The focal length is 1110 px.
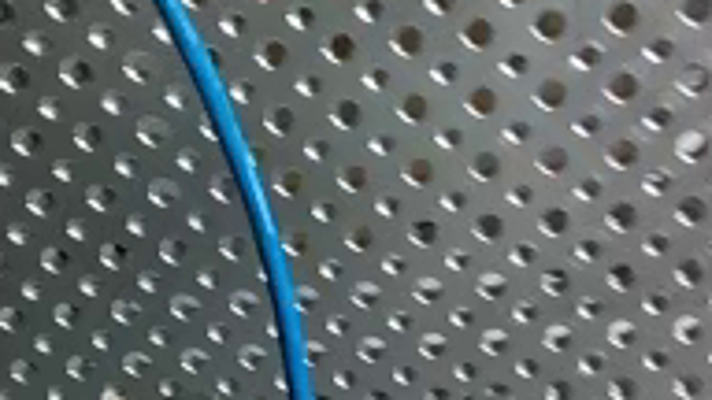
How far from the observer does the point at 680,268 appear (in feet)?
1.147

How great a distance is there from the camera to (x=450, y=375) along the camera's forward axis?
14.35 inches

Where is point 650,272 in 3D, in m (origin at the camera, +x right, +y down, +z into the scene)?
(0.091, 0.022, 0.347)

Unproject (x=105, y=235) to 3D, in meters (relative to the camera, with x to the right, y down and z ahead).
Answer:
(-0.081, 0.011, 0.357)

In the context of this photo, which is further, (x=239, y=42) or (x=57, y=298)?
(x=57, y=298)

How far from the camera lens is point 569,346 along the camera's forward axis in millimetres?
357

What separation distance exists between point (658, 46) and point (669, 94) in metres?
0.014

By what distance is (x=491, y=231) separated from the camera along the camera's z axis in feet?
1.151

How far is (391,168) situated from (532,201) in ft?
0.145

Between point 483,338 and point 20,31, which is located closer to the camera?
point 20,31

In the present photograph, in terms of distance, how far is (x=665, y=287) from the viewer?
34.8 centimetres

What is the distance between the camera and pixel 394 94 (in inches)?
13.20

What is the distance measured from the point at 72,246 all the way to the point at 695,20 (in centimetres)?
20.2

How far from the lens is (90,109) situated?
0.344m

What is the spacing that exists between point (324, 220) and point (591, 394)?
10.5 centimetres

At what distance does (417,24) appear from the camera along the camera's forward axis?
0.328m

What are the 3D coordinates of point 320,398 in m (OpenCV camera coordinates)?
(-0.012, 0.067, 0.373)

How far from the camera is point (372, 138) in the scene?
0.341 meters

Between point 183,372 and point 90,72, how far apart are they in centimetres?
10.4

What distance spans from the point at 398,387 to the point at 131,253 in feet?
0.322
